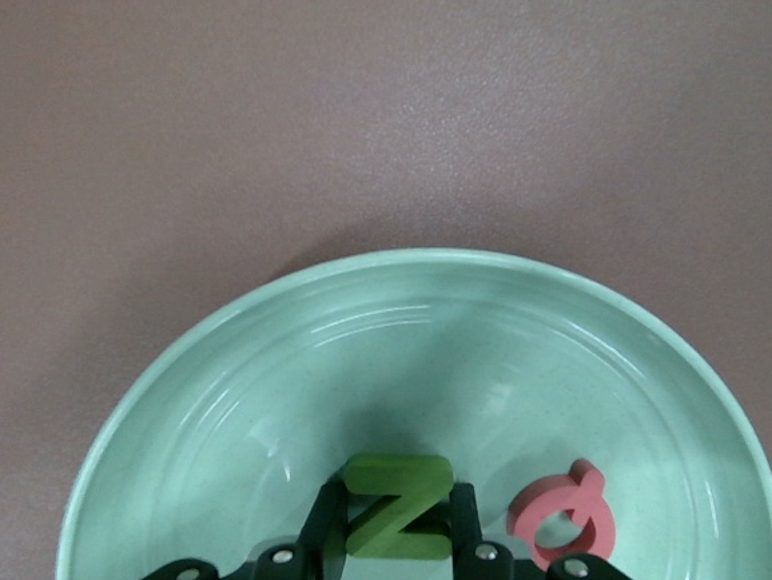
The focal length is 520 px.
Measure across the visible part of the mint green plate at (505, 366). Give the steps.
Real size ≈ 16.9 cm
Opposite edges: (101, 434), (761, 448)
Size in the image = sqrt((761 - 101)^2 + (448 - 434)^2) = 660 px
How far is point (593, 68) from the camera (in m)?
0.144
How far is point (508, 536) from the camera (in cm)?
15.8
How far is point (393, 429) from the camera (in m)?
0.156
